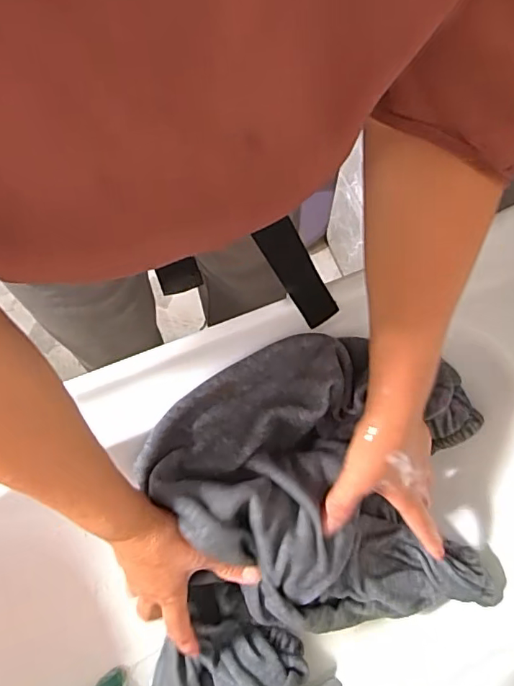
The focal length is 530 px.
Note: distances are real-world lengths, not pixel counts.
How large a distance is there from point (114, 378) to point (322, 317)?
195 millimetres

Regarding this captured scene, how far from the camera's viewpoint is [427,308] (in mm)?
355

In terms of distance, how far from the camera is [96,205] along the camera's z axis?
0.24 meters

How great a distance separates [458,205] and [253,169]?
14.1 cm

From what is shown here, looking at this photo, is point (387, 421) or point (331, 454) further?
point (331, 454)

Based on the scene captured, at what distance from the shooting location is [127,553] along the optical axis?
41.7 centimetres

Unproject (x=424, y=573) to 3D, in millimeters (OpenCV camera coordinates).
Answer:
(158, 218, 487)

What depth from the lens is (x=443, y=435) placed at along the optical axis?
1.667ft

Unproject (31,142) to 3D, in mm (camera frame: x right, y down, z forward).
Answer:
(-87, -77, 210)

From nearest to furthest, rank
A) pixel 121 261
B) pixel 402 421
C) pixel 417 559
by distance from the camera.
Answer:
pixel 121 261
pixel 402 421
pixel 417 559

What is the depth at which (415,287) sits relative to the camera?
35.2 cm

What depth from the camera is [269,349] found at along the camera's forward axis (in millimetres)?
480

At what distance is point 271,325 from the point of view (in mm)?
491

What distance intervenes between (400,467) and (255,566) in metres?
0.15

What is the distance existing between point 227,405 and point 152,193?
0.847 feet

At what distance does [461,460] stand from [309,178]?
1.244 ft

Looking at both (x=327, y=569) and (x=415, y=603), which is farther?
(x=415, y=603)

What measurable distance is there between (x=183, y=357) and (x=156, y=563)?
6.94 inches

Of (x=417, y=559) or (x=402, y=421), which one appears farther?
(x=417, y=559)

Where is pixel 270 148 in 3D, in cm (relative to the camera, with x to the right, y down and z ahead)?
(0.7, -9.4, 26.1)

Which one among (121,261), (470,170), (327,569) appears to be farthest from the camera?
(327,569)

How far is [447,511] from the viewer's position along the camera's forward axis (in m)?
0.54

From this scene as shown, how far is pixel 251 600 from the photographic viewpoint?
47.1 cm
